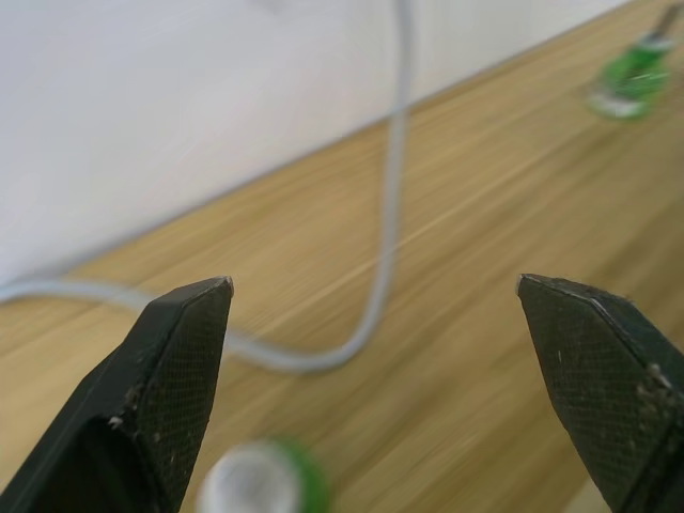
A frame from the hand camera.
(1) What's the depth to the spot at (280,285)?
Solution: about 8.8 inches
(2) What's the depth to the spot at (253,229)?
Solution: about 9.8 inches
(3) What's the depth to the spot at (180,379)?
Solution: about 2.8 inches
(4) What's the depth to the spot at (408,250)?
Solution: about 9.5 inches
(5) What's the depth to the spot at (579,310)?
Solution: about 3.1 inches
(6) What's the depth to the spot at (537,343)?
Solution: about 3.8 inches
